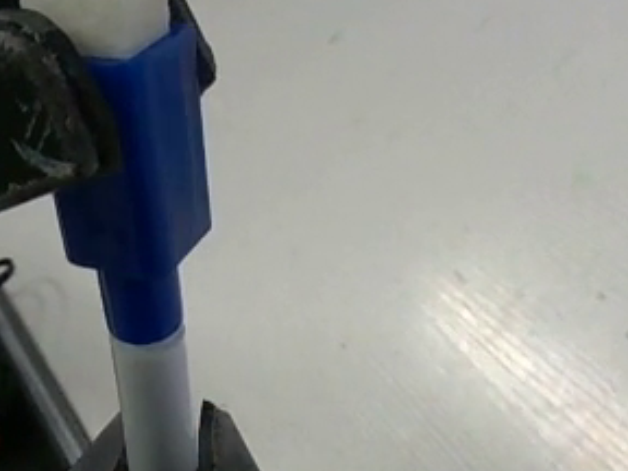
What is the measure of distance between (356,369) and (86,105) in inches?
17.28

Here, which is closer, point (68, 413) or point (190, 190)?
point (190, 190)

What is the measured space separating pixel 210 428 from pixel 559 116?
0.445 meters

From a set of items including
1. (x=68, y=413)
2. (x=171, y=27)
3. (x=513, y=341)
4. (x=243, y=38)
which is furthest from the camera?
(x=243, y=38)

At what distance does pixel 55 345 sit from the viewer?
606mm

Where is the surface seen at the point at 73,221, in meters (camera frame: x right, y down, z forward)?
(-0.025, -0.001, 0.086)

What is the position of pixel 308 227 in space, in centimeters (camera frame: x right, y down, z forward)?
(-0.5, -0.4, 56.5)

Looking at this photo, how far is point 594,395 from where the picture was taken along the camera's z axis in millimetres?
443

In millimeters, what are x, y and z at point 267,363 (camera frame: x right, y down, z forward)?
(-30, 79, 527)

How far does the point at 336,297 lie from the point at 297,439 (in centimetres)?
9.1

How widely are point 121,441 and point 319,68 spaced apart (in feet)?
1.754

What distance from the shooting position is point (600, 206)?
492 mm

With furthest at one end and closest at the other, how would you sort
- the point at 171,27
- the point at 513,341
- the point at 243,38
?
the point at 243,38, the point at 513,341, the point at 171,27

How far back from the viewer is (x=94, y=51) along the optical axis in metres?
0.076

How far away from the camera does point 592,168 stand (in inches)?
19.91

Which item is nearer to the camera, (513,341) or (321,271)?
(513,341)

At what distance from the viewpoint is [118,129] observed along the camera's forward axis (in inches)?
3.09

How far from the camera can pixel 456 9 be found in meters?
0.603

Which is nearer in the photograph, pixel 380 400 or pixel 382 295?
pixel 380 400

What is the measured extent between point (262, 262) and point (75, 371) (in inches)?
6.17

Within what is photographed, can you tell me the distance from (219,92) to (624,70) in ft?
0.932

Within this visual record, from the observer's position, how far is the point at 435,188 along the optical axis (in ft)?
1.776

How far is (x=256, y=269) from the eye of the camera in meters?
0.566
